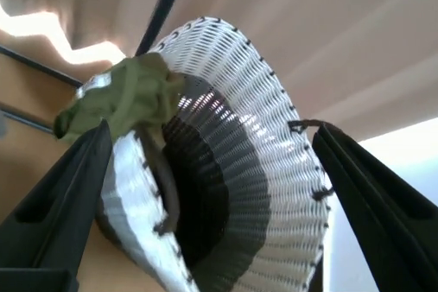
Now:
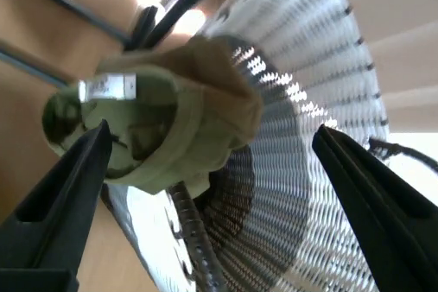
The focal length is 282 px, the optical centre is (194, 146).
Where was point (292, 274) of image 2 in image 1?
[264, 249]
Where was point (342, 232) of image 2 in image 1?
[296, 204]
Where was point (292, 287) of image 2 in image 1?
[268, 262]
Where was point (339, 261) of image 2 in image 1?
[298, 227]
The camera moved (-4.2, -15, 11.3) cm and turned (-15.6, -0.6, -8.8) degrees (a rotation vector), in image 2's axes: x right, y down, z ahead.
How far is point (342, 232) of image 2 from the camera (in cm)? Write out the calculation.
Match in image 1: (296, 204)
Lens distortion: small
With the camera's turn undone = (296, 204) rotated by (15.6, 0.6, 8.8) degrees = (293, 142)
Parallax in y = 142 - 232 = -90 px
Pixels from centre = 142 - 146 = -4 px
Depth = (focal length × move down - pixels from centre × move ahead) / parallax = (282 × (-15) - (-4) × 11.3) / (-90) = (-4230 - (-45.2)) / (-90) = -4184.8 / (-90) = 46.5 cm
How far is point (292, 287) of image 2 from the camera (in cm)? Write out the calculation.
Match in image 1: (268, 262)
Lens distortion: small
With the camera's turn undone = (268, 262) rotated by (15.6, 0.6, 8.8) degrees = (254, 189)
Parallax in y = 189 - 287 = -98 px
Pixels from centre = 189 - 146 = 43 px
Depth = (focal length × move down - pixels from centre × move ahead) / parallax = (282 × (-15) - 43 × 11.3) / (-98) = (-4230 - 485.9) / (-98) = -4715.9 / (-98) = 48.1 cm
